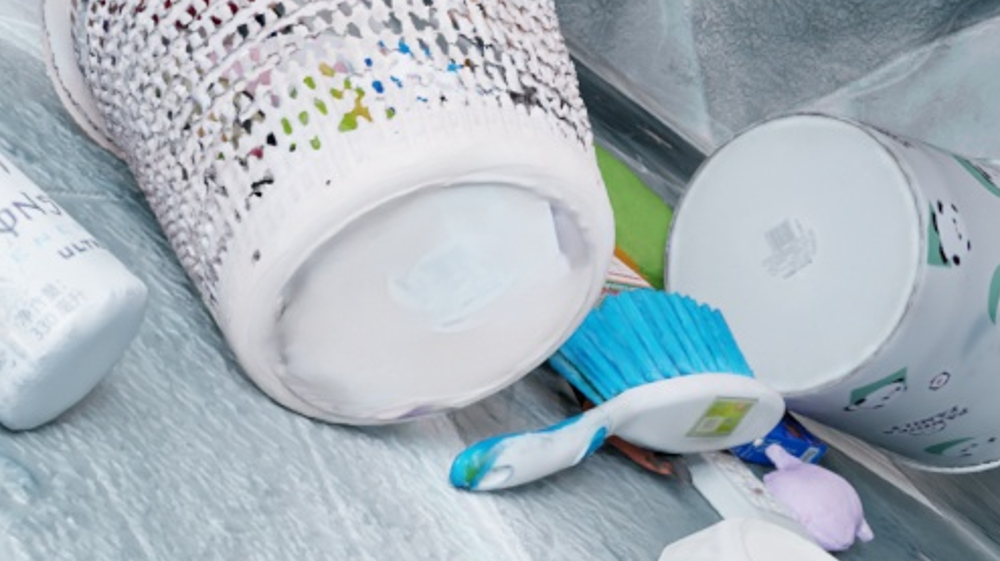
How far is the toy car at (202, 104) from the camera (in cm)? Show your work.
Endpoints: (146, 136), (276, 136)
Physical size ≈ 6.6 cm
Size in pixels = 276 − 146 = 130 px
Focal length ≈ 1860 px
Depth = focal length × physical size ÷ size in pixels = 1860 × 6.6 ÷ 130 = 94.4 cm
